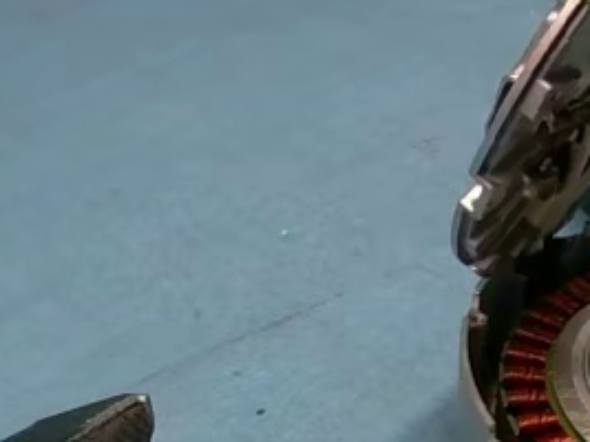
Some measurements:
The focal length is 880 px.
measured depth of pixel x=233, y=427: 18.8 cm
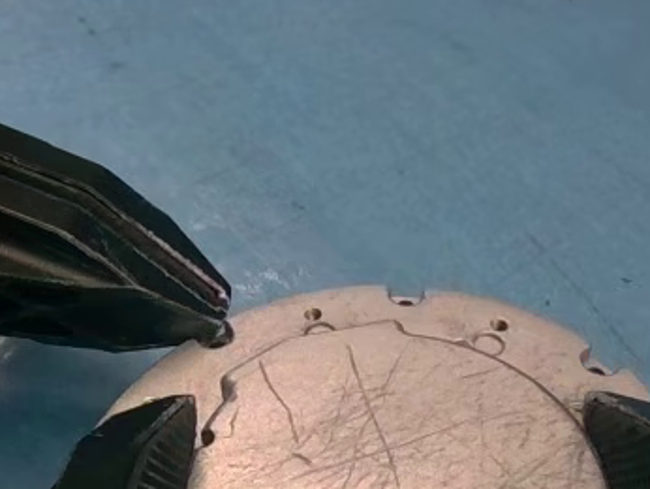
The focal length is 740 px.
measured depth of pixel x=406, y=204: 20.5 cm
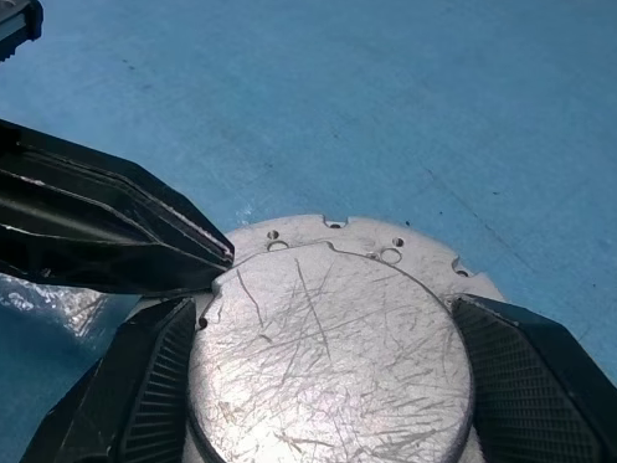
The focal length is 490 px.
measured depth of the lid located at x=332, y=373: 9.1 cm
